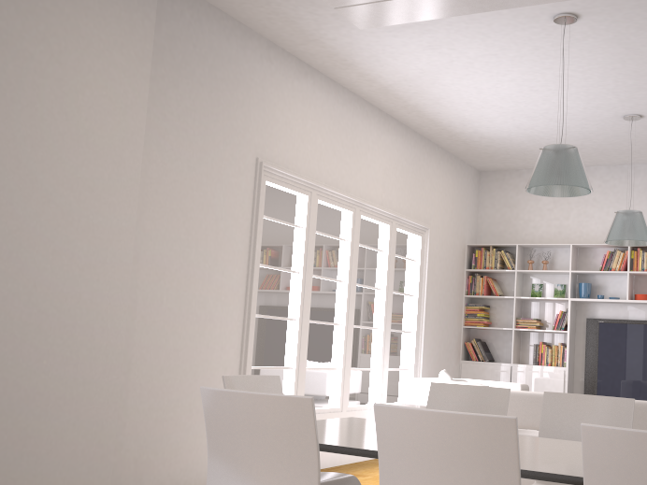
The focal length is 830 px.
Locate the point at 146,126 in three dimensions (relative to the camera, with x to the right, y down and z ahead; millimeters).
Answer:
(-1154, -757, 5514)

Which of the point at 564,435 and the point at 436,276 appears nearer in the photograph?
the point at 564,435

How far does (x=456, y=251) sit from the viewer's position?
1013 centimetres

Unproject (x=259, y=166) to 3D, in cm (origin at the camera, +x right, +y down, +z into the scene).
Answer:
(-50, -59, 656)

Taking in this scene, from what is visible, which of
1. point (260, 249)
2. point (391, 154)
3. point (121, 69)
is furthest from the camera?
point (391, 154)

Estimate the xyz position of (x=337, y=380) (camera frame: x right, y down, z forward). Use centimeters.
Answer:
(14, 129, 772)

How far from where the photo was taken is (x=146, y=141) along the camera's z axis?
5.51m

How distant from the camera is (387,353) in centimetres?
850

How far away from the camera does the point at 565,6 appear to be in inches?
220

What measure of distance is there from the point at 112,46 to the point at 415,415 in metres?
3.38

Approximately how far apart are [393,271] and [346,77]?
2.19m

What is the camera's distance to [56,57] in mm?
4661

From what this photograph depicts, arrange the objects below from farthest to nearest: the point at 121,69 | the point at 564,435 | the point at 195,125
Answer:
1. the point at 195,125
2. the point at 121,69
3. the point at 564,435

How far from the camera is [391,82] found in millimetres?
7521

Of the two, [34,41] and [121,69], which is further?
[121,69]

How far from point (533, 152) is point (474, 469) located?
25.1ft

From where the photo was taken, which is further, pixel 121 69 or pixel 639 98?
pixel 639 98

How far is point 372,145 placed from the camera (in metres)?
8.23

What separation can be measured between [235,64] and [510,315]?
544 centimetres

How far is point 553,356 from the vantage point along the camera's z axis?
9.69 meters

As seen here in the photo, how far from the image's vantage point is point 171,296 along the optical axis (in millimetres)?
5708

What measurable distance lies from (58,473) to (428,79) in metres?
4.53

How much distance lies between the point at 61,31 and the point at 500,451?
3494mm
